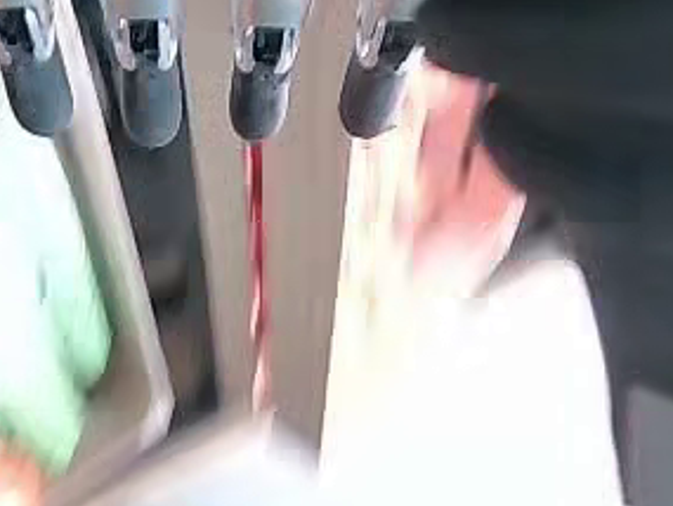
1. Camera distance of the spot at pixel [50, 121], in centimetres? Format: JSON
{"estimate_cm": 14.9}
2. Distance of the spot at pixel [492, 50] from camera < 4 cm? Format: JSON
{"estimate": false}
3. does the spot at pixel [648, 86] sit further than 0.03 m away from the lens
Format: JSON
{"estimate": true}
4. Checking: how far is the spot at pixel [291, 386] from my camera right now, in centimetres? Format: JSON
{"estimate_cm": 62.5}
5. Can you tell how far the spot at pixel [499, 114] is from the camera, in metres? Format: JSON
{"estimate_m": 0.072}
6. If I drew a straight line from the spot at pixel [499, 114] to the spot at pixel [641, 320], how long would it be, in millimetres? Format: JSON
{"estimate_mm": 22}
